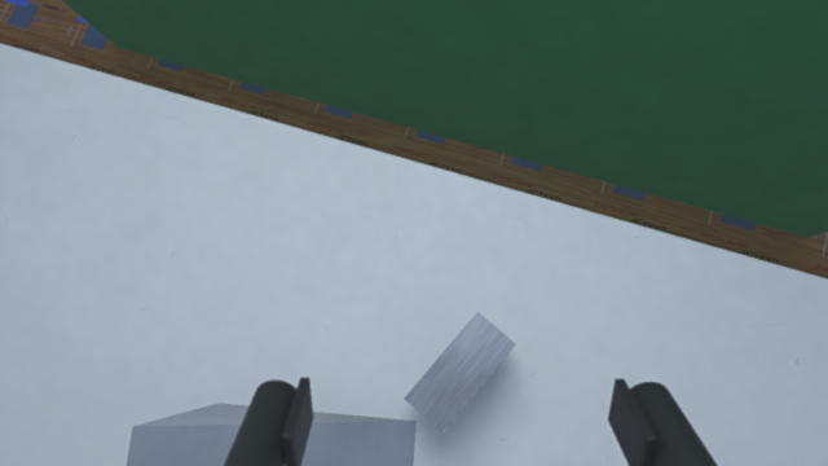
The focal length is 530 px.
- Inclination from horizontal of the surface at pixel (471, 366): 0 deg
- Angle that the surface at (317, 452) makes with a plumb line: 55 deg
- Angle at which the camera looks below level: 78 deg
